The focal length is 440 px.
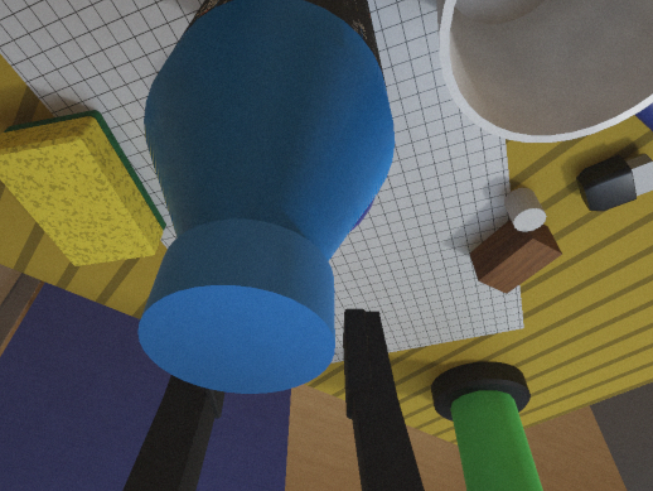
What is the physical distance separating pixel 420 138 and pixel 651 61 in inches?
4.50

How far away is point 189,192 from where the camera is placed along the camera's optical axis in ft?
0.26

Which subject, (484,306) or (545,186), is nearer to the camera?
(545,186)

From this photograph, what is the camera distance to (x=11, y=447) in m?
1.02

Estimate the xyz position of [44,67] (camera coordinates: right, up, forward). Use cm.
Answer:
(-14.2, 8.9, 21.8)

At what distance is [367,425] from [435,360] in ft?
1.06

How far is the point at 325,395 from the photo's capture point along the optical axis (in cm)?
227.7

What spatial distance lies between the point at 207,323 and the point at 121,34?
0.20 meters

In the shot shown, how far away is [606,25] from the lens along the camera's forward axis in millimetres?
165

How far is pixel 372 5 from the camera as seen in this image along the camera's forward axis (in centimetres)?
19.8

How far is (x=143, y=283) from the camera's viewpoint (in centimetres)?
33.9

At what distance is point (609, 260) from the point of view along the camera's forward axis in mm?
320

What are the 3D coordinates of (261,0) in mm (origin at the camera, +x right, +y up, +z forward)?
(-14, 54, 96)

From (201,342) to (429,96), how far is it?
20.0 centimetres

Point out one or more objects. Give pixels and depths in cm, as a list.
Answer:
- sponge [78, 187]: 23.6 cm
- cap [525, 210]: 26.0 cm
- cup [572, 20]: 17.9 cm
- plug [615, 182]: 25.0 cm
- block [513, 256]: 28.0 cm
- bottle [261, 154]: 7.6 cm

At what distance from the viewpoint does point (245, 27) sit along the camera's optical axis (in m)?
0.09
